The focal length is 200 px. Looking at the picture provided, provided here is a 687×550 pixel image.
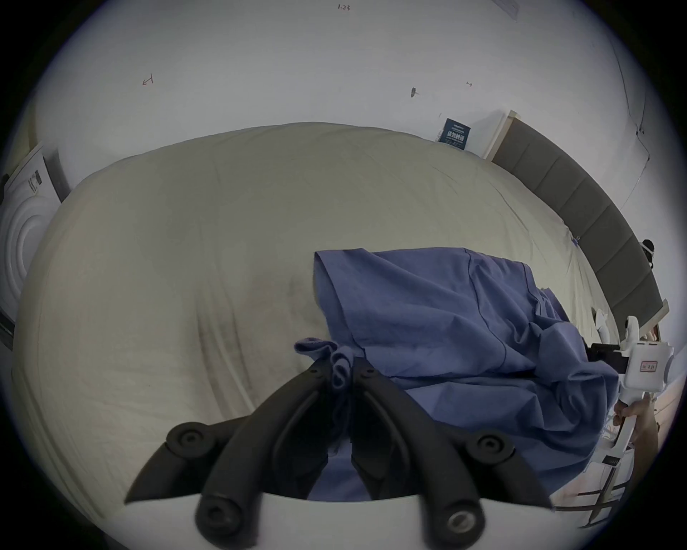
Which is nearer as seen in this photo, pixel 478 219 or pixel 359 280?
pixel 359 280

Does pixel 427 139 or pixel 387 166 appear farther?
pixel 427 139

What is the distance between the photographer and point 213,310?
0.175 m

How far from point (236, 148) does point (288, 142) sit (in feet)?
0.433

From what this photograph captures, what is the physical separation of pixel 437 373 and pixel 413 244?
0.178m

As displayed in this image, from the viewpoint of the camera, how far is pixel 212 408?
0.414 feet

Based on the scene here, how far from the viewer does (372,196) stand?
32.2 centimetres

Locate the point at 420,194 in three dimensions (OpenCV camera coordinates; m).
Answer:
(0.150, -0.160, 0.359)

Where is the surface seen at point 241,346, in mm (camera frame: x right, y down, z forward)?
(-93, 64, 163)

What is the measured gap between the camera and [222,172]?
313 millimetres

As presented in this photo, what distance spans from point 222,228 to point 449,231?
0.349 m

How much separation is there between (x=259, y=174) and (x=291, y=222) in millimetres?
152

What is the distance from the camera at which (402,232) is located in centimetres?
28.2

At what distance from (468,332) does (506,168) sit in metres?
1.089

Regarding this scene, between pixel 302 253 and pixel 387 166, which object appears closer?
pixel 302 253

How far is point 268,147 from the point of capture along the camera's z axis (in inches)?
15.54

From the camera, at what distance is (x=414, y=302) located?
193 millimetres

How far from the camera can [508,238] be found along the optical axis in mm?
348

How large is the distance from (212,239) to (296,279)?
0.129m

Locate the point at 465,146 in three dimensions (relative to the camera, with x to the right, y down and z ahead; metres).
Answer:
(0.641, -0.684, 0.803)

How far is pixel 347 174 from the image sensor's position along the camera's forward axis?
354mm

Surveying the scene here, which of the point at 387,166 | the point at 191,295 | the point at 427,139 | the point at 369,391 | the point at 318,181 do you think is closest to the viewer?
the point at 369,391

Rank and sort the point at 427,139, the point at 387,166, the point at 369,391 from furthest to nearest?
the point at 427,139 > the point at 387,166 > the point at 369,391
